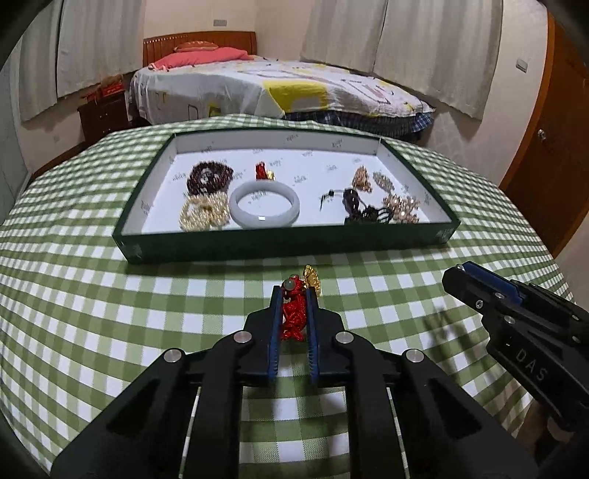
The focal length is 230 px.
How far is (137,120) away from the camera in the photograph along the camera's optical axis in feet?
5.294

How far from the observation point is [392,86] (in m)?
1.201

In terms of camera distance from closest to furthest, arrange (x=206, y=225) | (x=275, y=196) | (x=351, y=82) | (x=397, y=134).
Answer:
(x=206, y=225)
(x=275, y=196)
(x=351, y=82)
(x=397, y=134)

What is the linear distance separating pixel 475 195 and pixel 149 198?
0.541m

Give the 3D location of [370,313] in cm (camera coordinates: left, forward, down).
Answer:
(-5.7, 15.8, 5.7)

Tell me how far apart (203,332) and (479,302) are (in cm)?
17.7

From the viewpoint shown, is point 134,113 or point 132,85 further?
point 134,113

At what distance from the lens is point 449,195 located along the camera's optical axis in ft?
1.035

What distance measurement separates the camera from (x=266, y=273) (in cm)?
17.3

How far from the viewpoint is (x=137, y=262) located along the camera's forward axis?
0.158 metres

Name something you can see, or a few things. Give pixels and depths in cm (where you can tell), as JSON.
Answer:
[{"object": "smooth pale bangle", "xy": [264, 205]}, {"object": "red knotted-cord charm", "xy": [293, 313]}, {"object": "shiny gold pendant", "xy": [312, 279], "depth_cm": 13.3}, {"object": "worktop", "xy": [110, 295], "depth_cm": 13.4}, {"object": "shallow dark-green tray", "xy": [280, 245], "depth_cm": 17.3}]

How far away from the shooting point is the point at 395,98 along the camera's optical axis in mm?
1009

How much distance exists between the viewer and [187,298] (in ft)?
0.485

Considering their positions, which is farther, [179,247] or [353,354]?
[179,247]

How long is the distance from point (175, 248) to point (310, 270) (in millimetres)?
101

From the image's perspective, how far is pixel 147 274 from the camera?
0.155 m

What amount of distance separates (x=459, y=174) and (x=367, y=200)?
13.72 inches

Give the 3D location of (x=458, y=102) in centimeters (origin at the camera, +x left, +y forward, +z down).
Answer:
(-110.9, 103.7, -91.8)
